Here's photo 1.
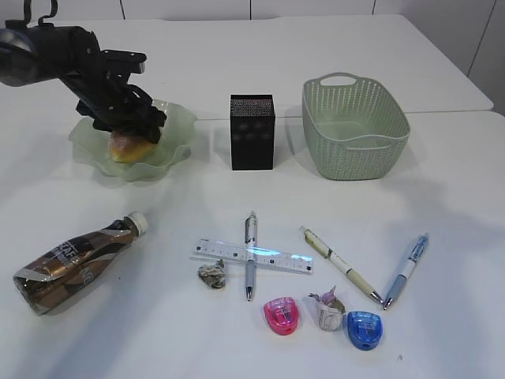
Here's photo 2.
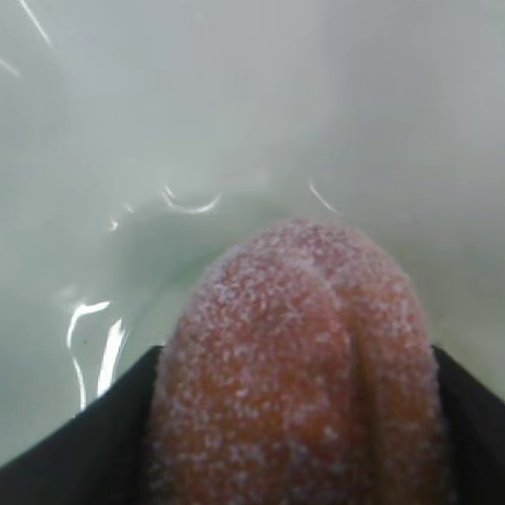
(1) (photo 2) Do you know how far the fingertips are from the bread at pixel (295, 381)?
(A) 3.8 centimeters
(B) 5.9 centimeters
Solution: A
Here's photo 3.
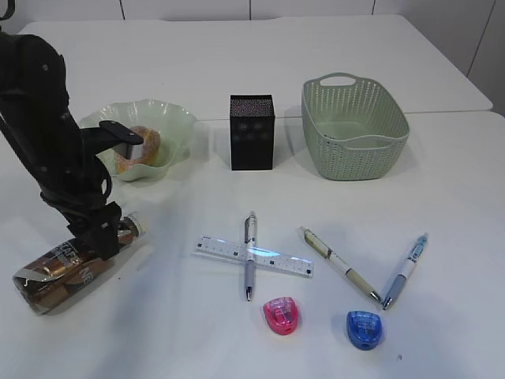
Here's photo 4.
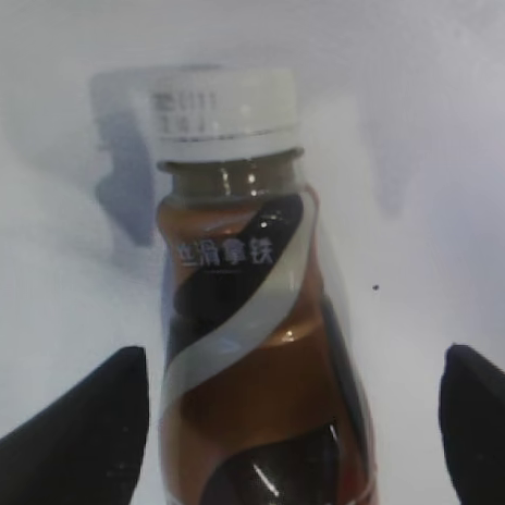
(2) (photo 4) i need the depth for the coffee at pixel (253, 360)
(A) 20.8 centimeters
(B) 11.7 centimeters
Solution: B
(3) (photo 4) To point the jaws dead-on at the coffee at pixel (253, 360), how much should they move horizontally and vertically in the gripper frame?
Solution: left by 0.9 centimeters and up by 0.7 centimeters
